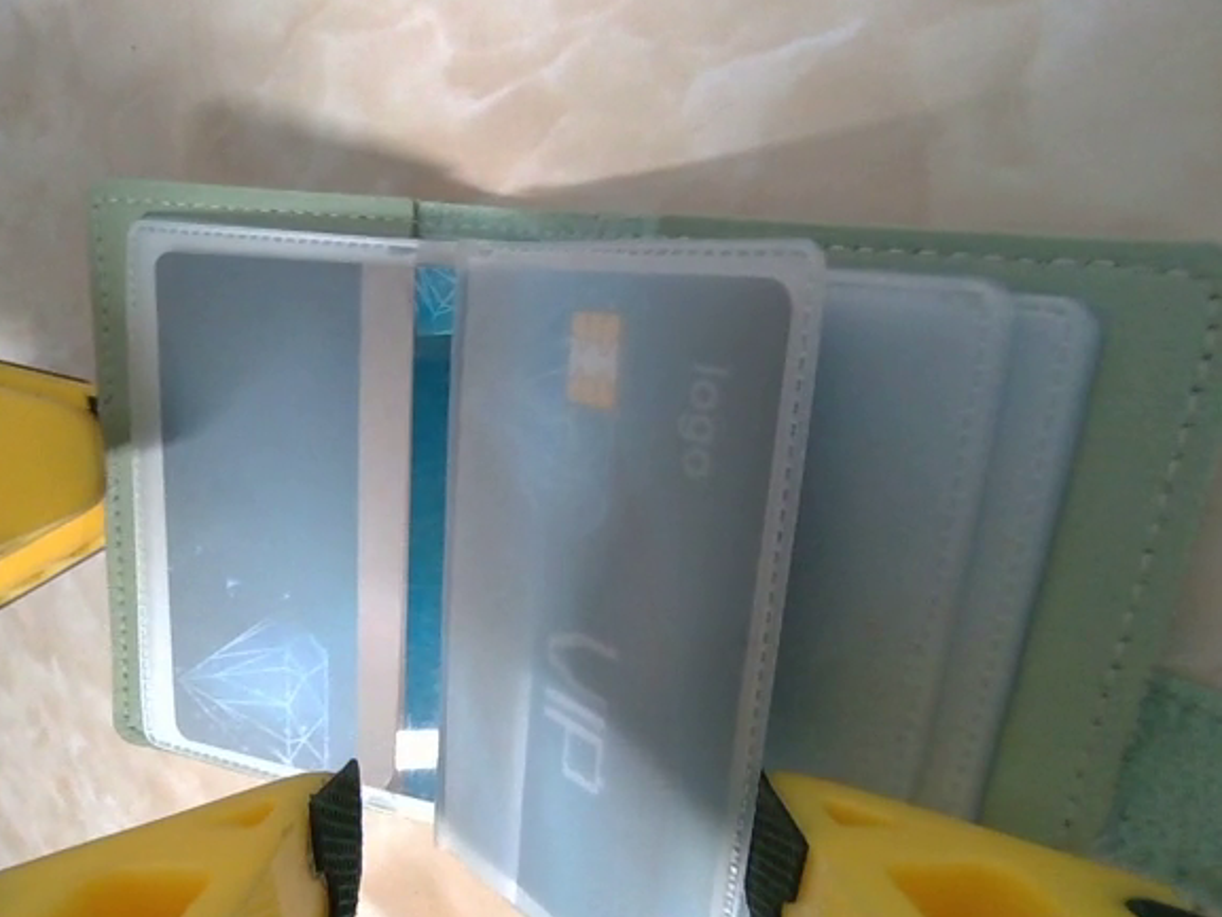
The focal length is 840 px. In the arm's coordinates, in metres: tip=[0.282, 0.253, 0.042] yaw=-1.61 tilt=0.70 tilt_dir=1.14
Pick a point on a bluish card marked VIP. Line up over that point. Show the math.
Bluish card marked VIP: pixel (608, 619)
Going straight down, the gripper lands at: (622, 759)
Offset right in the picture ≈ -0.002 m
Offset up in the picture ≈ 0.018 m
Picture right, in the arm's axes = (cos(yaw), sin(yaw)) = (cos(-1.61), sin(-1.61)) = (-0.039, -0.999)
Picture up, in the arm's axes = (-sin(yaw), cos(yaw)) = (0.999, -0.039)
Move = offset right * picture right + offset up * picture up = -0.002 * (-0.039, -0.999) + 0.018 * (0.999, -0.039) = (0.018, 0.001) m
Goal = tip + move = (0.282, 0.253) + (0.018, 0.001) = (0.300, 0.254) m
Distance to move = sqrt(0.018^2 + 0.001^2) = 0.018 m
Lined up before moving (within 0.02 m)? 0.018 < 0.02, so yes
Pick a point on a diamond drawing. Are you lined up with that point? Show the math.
Diamond drawing: pixel (265, 689)
Going straight down, the gripper lands at: (622, 759)
Offset right in the picture ≈ -0.071 m
Offset up in the picture ≈ -0.009 m (measured in the arm's xy plane; from this camera angle, the point appears above the landing spot)
Picture right, in the arm's axes = (cos(yaw), sin(yaw)) = (cos(-1.61), sin(-1.61)) = (-0.039, -0.999)
Picture up, in the arm's axes = (-sin(yaw), cos(yaw)) = (0.999, -0.039)
Move = offset right * picture right + offset up * picture up = -0.071 * (-0.039, -0.999) + (-0.009) * (0.999, -0.039) = (-0.006, 0.071) m
Goal = tip + move = (0.282, 0.253) + (-0.006, 0.071) = (0.276, 0.324) m
Distance to move = sqrt((-0.006)^2 + 0.071^2) = 0.071 m
Lined up (within 0.02 m)? 0.071 >= 0.02, so no
